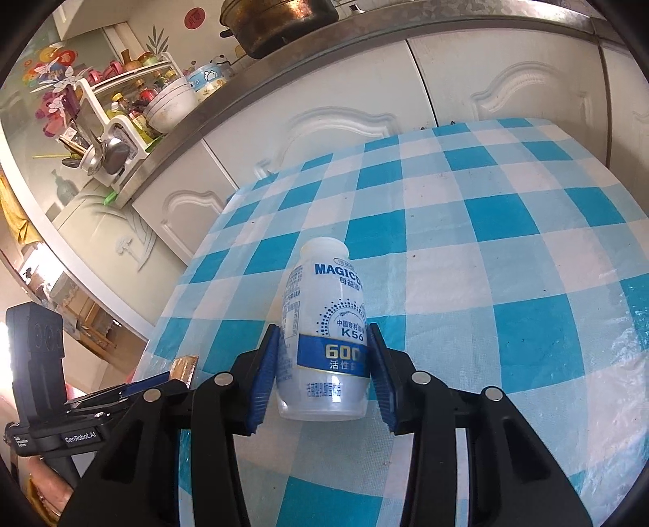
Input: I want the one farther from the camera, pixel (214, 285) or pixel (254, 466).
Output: Pixel (214, 285)
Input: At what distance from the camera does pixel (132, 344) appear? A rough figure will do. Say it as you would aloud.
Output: One hundred sixty-two centimetres
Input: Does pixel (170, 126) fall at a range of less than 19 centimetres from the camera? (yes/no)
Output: No
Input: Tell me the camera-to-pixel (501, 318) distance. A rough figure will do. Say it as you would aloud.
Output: Twelve centimetres
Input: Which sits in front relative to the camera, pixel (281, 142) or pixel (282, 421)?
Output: Pixel (282, 421)
